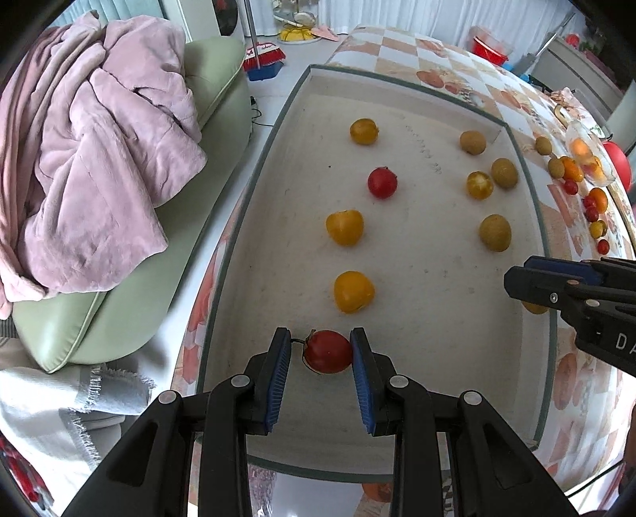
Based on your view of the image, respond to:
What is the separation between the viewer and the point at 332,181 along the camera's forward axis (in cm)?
16.2

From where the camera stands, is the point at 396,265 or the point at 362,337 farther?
the point at 396,265

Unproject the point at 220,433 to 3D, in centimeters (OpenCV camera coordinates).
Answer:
(-2.7, 4.4, 5.2)

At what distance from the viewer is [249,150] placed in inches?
34.21

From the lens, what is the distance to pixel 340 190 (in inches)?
6.29

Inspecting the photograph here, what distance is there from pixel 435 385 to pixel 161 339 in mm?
770

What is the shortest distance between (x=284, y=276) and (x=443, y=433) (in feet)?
0.452

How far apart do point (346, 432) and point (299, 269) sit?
0.328ft

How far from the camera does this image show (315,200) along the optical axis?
0.516 ft

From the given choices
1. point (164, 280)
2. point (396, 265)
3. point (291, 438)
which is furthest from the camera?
point (164, 280)

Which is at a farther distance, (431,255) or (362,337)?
(431,255)

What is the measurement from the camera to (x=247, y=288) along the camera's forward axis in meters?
0.138

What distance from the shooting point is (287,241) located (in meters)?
0.149

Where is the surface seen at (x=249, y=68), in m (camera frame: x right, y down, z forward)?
(-0.409, -1.170, 1.012)

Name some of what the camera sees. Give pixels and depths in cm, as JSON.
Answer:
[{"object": "red cherry tomato", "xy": [329, 352], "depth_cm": 10.9}, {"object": "white tray", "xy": [357, 447], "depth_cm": 11.4}]

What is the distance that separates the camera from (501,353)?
0.427 feet

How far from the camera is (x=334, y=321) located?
135 millimetres

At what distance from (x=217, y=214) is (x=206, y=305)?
0.704 metres
